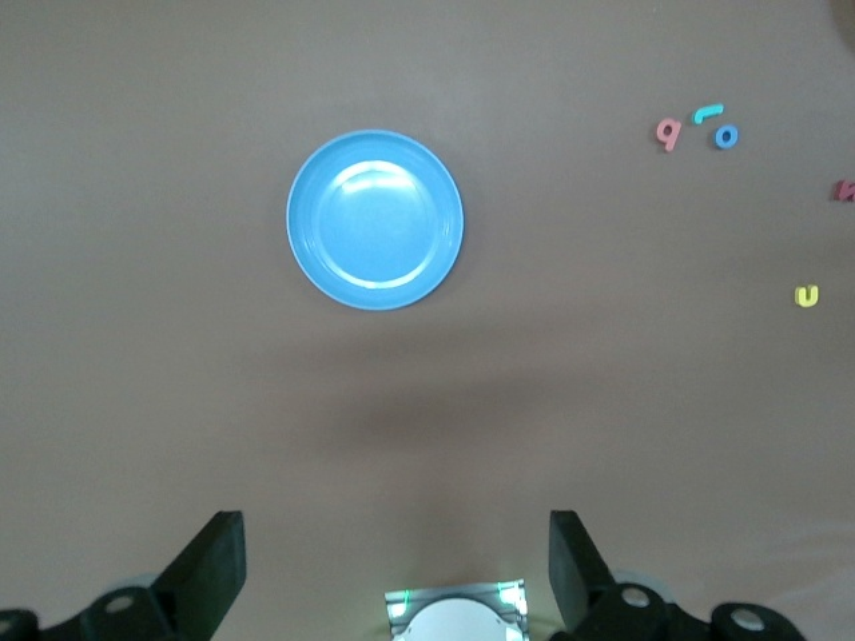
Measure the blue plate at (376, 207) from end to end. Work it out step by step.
True span ≈ 19.7 cm
Edge pixels: (374, 131), (374, 309)
Apparent span = 309 - 131 = 178 px
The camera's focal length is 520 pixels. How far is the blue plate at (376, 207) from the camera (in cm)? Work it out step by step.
Distance from the camera = focal length · true span / apparent span = 520 · 19.7 / 178 = 57.6 cm
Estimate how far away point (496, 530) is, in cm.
69.4
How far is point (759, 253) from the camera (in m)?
0.616
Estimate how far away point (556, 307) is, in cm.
62.7
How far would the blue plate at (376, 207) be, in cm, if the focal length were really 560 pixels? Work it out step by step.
Distance from the camera = focal length · true span / apparent span = 560 · 19.7 / 178 = 62.0 cm
